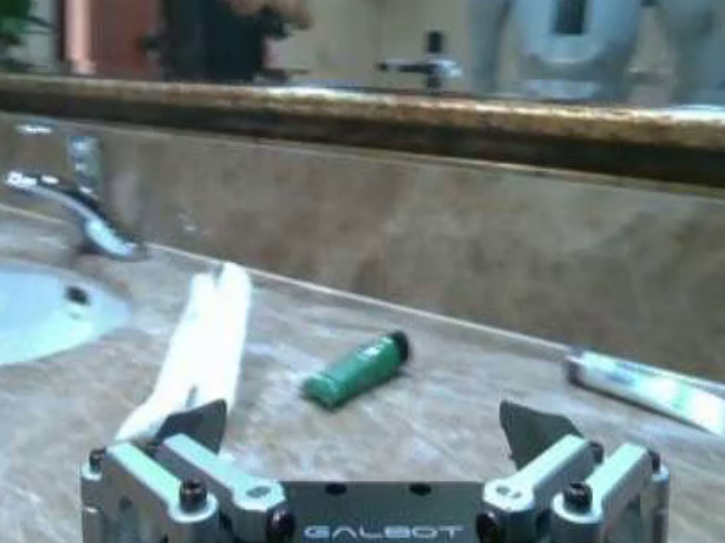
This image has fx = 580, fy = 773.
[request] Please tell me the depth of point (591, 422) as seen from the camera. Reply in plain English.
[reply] Point (591, 422) has a depth from the camera of 43.8 centimeters.
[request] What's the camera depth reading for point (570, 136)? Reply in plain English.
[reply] Seen from the camera, point (570, 136) lies at a depth of 54.5 centimeters.
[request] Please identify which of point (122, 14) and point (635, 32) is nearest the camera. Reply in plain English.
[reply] Between point (122, 14) and point (635, 32), the one more in the foreground is point (635, 32).
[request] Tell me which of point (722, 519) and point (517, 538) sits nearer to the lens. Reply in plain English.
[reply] Point (722, 519) and point (517, 538) differ in depth, and the closer of them is point (517, 538).
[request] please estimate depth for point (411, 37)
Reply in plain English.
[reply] Relative to the camera, point (411, 37) sits at a depth of 286.4 centimeters.
